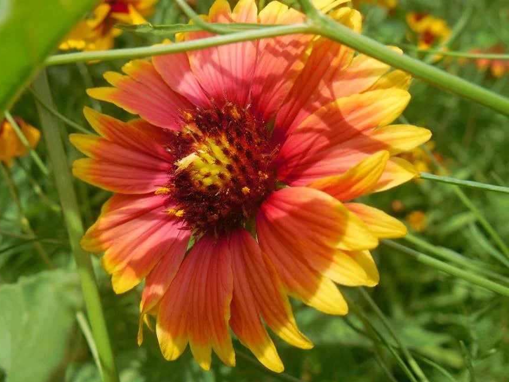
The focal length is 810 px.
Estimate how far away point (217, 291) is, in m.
0.138
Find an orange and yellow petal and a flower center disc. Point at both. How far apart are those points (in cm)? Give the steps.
Orange and yellow petal: pixel (260, 302), depth ≈ 13.5 cm
Flower center disc: pixel (220, 169), depth ≈ 15.3 cm
Gap in the image plane ≈ 2.4 cm
Depth gap = 15.3 - 13.5 = 1.8 cm
Straight-line distance = sqrt(gap in the image plane^2 + depth gap^2) = sqrt(2.4^2 + 1.8^2) = 3.0 cm
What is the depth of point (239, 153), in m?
0.151
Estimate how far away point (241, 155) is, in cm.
15.1
